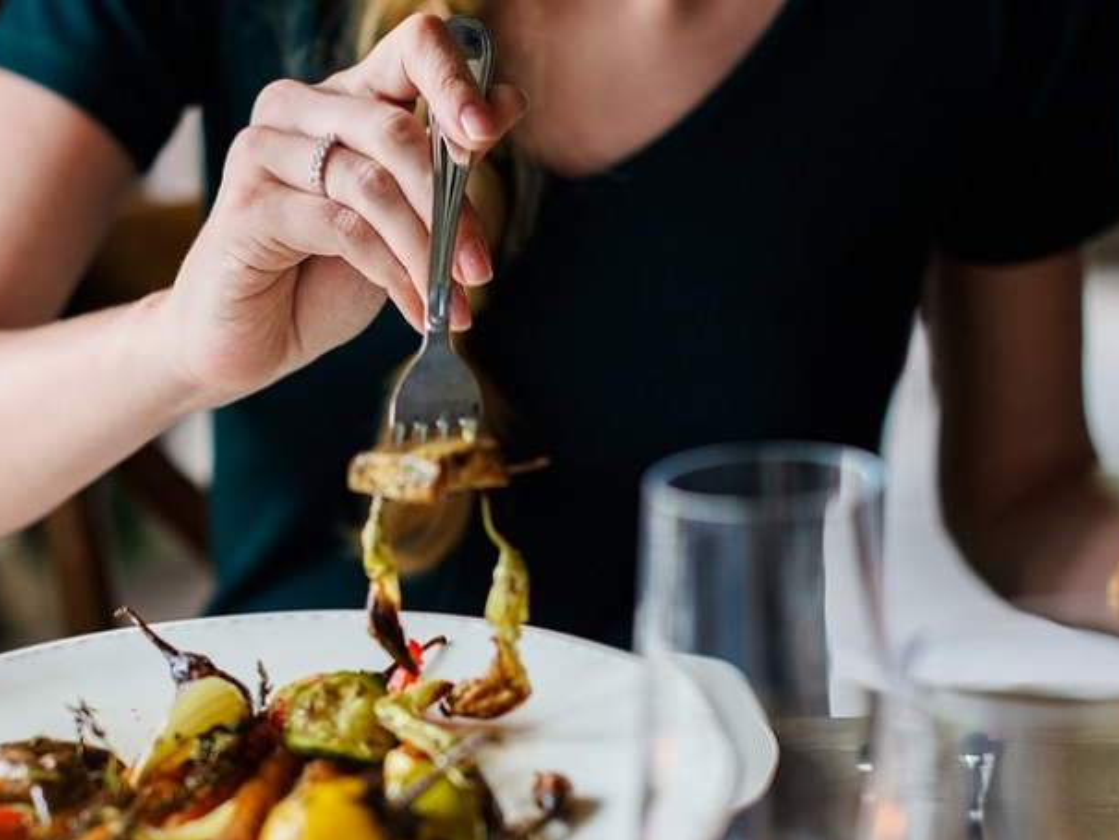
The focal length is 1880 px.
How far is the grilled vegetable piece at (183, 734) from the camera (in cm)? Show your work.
Edge pixels: (128, 781), (248, 700)
Actual size ≈ 5.3 cm
Size in pixels = √((248 − 128)² + (781 − 700)²) = 145 px
Distance = focal length × actual size ÷ size in pixels = 1880 × 5.3 ÷ 145 = 68.7 cm
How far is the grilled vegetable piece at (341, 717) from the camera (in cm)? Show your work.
Edge pixels: (280, 735), (393, 736)
Actual size ≈ 4.2 cm
Size in pixels = √((393 − 280)² + (736 − 735)²) = 113 px
Distance = focal length × actual size ÷ size in pixels = 1880 × 4.2 ÷ 113 = 69.9 cm
